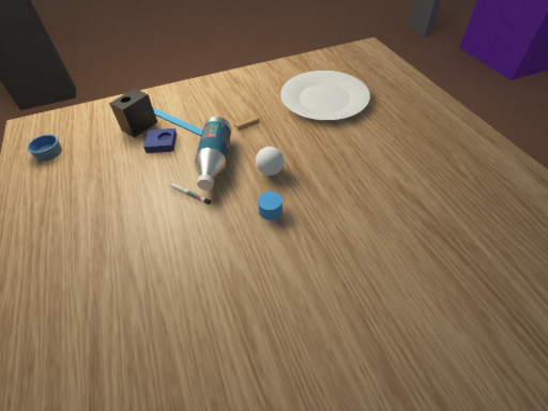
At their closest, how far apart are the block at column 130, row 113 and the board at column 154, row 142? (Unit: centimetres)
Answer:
3
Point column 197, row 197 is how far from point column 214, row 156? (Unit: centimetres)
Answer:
8
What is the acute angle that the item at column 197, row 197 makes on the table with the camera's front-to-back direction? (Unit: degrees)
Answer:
57
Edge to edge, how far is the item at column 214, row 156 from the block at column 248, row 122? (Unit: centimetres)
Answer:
3
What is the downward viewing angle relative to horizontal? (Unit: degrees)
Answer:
50
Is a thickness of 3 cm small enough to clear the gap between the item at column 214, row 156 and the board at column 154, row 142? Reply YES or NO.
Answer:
YES
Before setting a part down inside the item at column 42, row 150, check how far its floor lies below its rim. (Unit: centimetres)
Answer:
2
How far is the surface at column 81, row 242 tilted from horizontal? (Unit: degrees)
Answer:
0
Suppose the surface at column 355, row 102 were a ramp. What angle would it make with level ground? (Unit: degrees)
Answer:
16
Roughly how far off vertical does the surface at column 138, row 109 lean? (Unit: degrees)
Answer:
0
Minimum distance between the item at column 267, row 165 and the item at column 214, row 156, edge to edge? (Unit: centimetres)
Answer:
6
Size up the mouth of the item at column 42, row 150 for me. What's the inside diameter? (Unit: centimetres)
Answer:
6
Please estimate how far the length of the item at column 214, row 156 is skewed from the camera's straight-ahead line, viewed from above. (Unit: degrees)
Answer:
4
